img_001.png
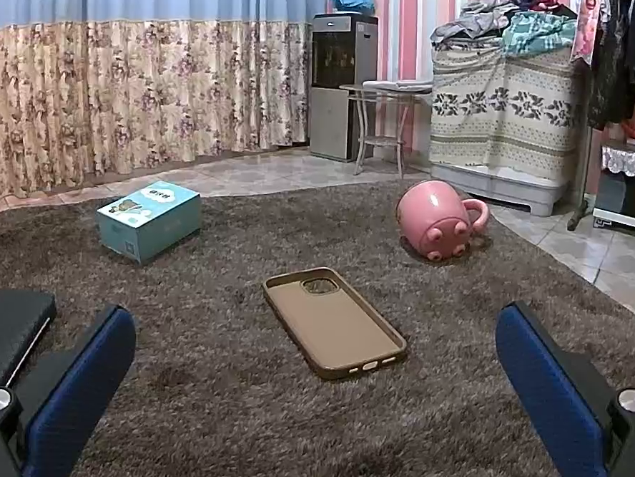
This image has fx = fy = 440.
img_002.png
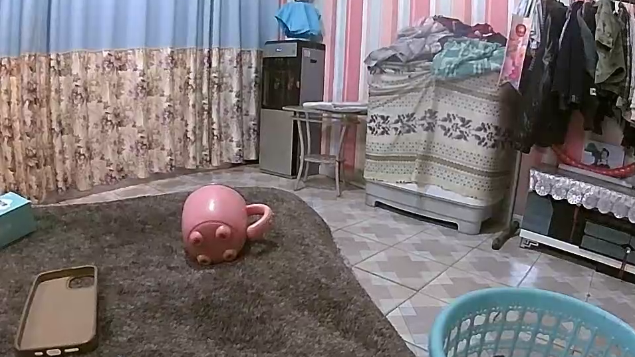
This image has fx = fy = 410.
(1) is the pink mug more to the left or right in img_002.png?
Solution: Left
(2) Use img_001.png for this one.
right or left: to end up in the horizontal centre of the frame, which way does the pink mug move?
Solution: Left
